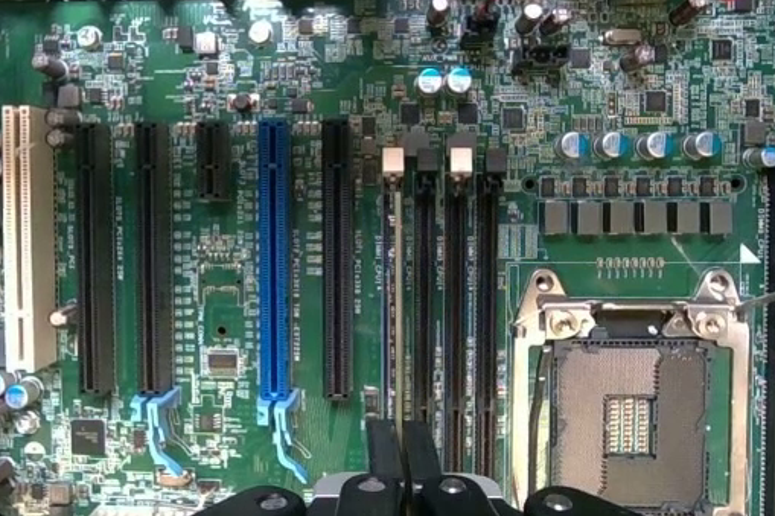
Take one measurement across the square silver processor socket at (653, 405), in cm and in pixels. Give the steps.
Physical size ~ 7.6 cm
Opposite edges: (511, 403), (747, 407)
Size in pixels = sqrt((747 - 511)**2 + (407 - 403)**2) = 236 px
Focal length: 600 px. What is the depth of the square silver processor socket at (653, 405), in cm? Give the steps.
Distance from the camera = focal length * physical size / size in pixels = 600 * 7.6 / 236 = 19.3 cm
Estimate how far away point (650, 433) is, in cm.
19.3
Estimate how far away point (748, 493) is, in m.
0.193
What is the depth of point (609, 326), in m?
0.194
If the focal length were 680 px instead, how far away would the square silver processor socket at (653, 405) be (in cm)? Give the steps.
Distance from the camera = focal length * physical size / size in pixels = 680 * 7.6 / 236 = 21.9 cm
